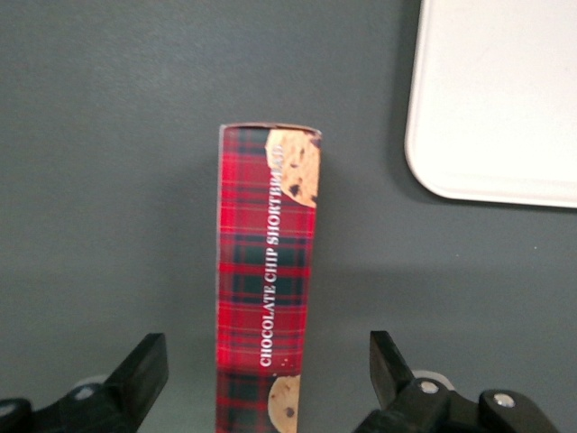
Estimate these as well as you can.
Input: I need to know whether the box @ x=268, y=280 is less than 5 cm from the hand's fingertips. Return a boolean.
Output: True
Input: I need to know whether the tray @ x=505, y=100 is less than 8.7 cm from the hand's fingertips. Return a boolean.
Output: False
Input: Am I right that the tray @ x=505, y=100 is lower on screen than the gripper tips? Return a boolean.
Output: False
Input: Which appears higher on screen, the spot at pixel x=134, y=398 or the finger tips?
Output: The finger tips
